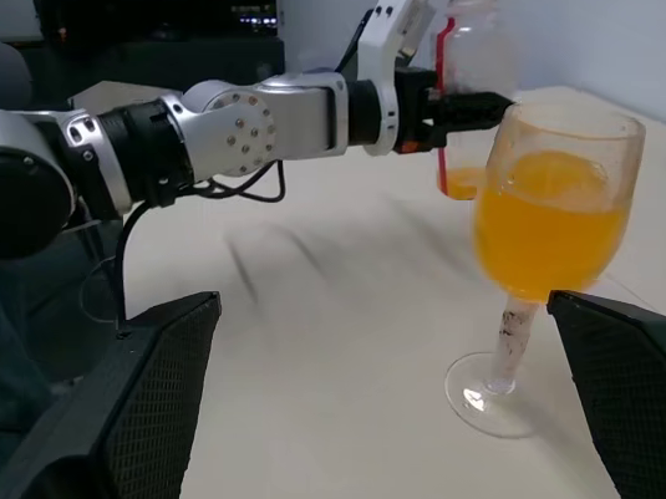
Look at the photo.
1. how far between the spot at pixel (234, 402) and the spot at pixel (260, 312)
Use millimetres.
76
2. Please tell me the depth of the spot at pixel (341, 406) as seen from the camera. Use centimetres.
27.0
